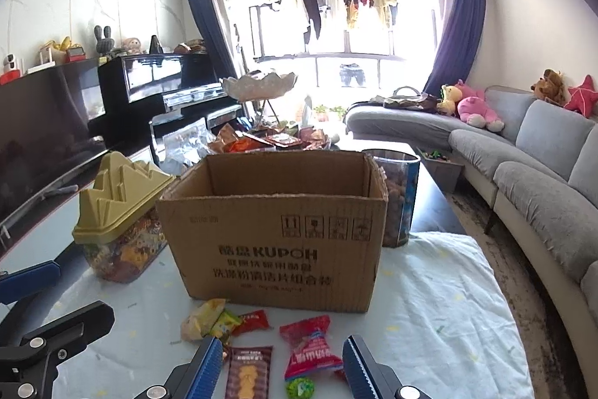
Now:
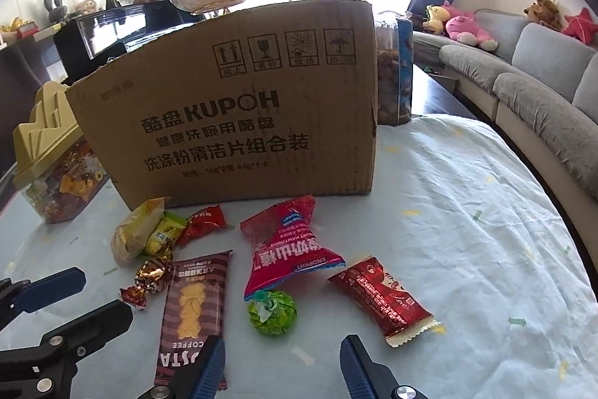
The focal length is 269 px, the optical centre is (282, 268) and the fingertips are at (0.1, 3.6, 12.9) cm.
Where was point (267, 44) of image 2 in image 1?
[316, 222]
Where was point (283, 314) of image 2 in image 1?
[308, 391]
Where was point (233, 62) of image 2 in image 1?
[292, 228]
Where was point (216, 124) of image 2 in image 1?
[273, 261]
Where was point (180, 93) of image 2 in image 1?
[252, 237]
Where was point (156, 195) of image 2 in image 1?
[219, 295]
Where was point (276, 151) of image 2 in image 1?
[309, 284]
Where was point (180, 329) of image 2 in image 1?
[239, 393]
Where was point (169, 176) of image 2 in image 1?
[230, 283]
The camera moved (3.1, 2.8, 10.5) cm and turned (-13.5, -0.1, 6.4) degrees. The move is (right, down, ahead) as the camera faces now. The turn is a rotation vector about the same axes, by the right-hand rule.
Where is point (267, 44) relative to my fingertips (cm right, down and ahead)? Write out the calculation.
Same point in image 1: (316, 222)
Lens distortion: too large to triangulate
Depth ~ 11.0 cm
Right of the camera ~ -0.9 cm
Down from the camera ~ -12.3 cm
From the fingertips = (right, down, depth) - fingertips = (-0.9, -12.3, 11.0) - (0.1, 3.6, 12.9) = (-1.0, -15.9, -1.9) cm
If I closed now, would that point be between the fingertips? no
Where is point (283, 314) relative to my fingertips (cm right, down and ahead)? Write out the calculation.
Same point in image 1: (308, 391)
Lens distortion: too large to triangulate
Depth ~ 13.3 cm
Right of the camera = (x - centre x) * depth / focal length = (283 - 282) * 13.3 / 269 = 0.0 cm
Down from the camera = (y - centre y) * depth / focal length = (314 - 268) * 13.3 / 269 = 2.3 cm
From the fingertips = (right, down, depth) - fingertips = (0.0, 2.3, 13.3) - (0.1, 3.6, 12.9) = (-0.1, -1.3, 0.4) cm
If I closed now, would that point be between the fingertips? maybe
